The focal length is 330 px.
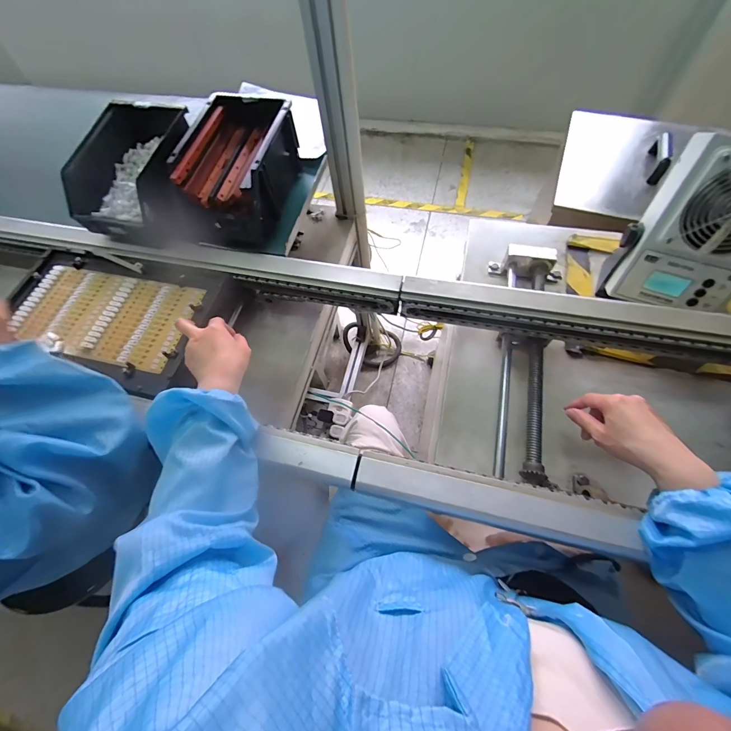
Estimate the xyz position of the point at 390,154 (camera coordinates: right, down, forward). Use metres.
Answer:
(0.146, -1.205, 1.870)

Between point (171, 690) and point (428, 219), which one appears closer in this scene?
point (171, 690)

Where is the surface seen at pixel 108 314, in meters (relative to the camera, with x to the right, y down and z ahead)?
(-0.428, -0.085, 0.546)

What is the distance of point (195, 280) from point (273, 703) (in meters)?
0.565

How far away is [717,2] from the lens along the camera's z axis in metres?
1.197

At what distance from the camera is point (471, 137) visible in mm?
1895

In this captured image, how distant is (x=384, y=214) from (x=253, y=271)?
132.1 cm

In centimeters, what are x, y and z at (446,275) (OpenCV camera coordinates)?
(35.5, -39.7, 143.6)

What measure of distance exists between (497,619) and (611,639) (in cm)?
7.9

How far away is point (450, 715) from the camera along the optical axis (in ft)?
0.523

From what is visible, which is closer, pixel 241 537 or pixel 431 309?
pixel 241 537

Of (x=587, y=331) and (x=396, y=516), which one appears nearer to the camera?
(x=587, y=331)

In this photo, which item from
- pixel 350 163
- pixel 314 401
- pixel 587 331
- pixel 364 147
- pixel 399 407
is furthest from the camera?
pixel 364 147

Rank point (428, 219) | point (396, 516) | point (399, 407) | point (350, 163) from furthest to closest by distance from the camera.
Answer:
point (428, 219) > point (399, 407) > point (350, 163) > point (396, 516)

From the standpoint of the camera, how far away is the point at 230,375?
412 millimetres

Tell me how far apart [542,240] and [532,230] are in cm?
3.7

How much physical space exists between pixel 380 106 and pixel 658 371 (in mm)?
2050

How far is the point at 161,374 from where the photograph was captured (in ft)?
1.601

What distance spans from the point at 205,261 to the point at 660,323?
0.703 metres

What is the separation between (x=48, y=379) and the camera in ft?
1.262

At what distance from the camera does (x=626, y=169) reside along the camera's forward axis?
0.875 meters

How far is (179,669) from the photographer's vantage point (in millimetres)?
169

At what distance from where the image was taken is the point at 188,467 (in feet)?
1.130
